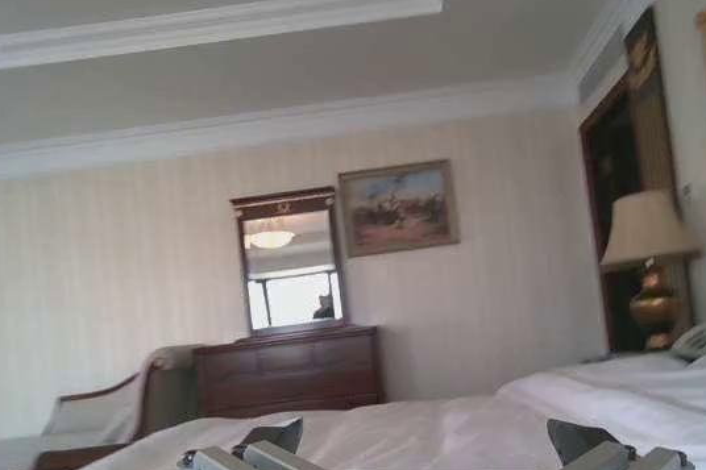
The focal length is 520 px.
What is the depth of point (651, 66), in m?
2.492
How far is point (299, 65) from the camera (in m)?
3.039
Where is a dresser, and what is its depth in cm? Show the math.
Position in the image: (322, 369)
Edge pixels: (197, 385), (378, 363)
Apparent size = sqrt((378 - 197)^2 + (385 - 363)^2) = 182 px
True size: about 111.3 cm
Depth = focal length * true size / apparent size = 520 * 111.3 / 182 = 318.0 cm
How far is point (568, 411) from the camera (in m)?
1.147
